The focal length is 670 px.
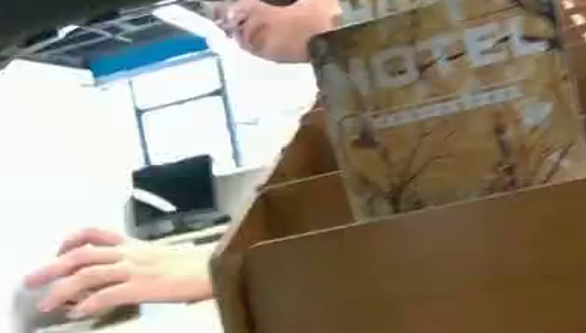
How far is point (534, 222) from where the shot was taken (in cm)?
11.9

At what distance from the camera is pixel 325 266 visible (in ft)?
0.440

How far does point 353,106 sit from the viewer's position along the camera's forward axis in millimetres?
137

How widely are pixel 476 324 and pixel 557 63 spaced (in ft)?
0.171

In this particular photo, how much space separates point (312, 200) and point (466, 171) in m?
0.042

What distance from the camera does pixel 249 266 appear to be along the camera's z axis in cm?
14.1

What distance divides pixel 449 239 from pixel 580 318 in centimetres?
2.8

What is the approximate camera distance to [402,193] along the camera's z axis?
0.140 meters

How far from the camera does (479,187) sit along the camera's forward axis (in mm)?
134

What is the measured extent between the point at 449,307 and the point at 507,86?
0.145 ft

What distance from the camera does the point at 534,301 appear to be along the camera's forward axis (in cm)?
12.0

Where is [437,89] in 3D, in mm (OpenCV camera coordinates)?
(29, -15, 130)

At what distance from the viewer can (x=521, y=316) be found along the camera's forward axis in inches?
4.76

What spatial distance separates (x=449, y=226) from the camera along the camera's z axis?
0.125 meters

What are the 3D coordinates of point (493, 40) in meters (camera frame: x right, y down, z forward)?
(0.039, -0.024, 0.124)

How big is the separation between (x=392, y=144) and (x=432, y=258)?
1.00 inches

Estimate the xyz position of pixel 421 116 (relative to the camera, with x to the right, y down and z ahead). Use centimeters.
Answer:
(2.6, -1.0, 13.3)

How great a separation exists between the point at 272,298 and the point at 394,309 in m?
0.025
